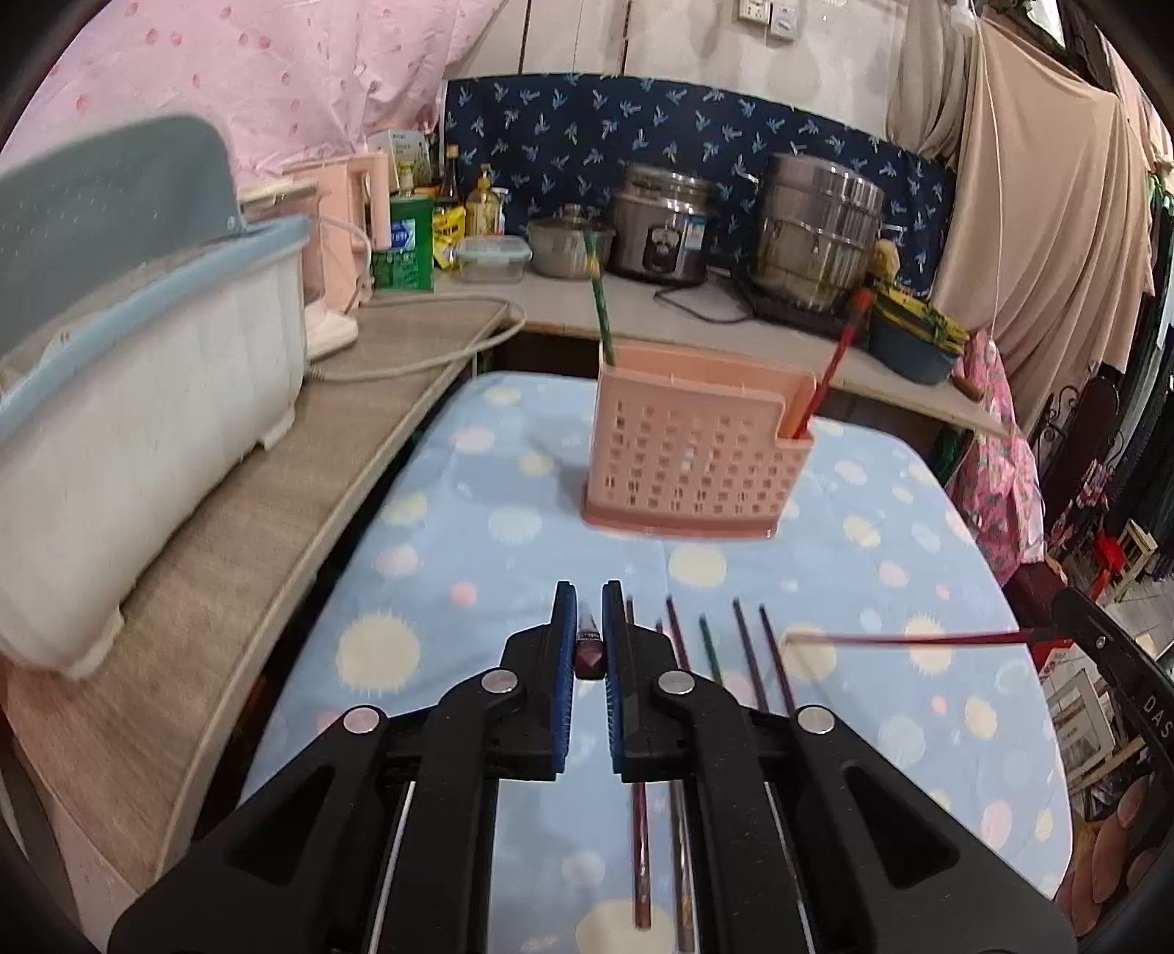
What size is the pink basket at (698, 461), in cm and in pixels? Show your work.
Actual size ≈ 16.1 cm
Edges: (693, 536), (716, 351)
Size in the image = √((716 - 693)² + (536 - 351)²) = 186 px
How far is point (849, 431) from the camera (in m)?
0.59
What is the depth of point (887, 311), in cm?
73.3
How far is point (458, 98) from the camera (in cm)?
86.7
